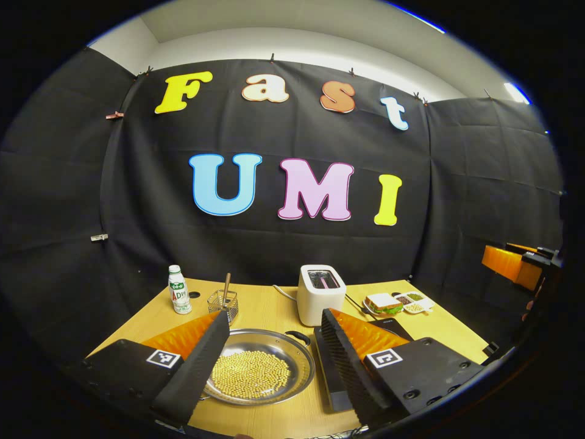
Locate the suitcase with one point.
No suitcase in view, so I can't say.
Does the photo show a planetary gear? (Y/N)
N
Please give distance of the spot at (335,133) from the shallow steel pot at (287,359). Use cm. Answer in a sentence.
My estimate is 104.0 centimeters.
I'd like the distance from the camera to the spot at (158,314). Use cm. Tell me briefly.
Roughly 47.2 centimeters from the viewpoint.
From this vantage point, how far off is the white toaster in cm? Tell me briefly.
Approximately 51.0 centimeters.
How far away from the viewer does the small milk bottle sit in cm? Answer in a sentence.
The camera is 51.6 centimeters from the small milk bottle.
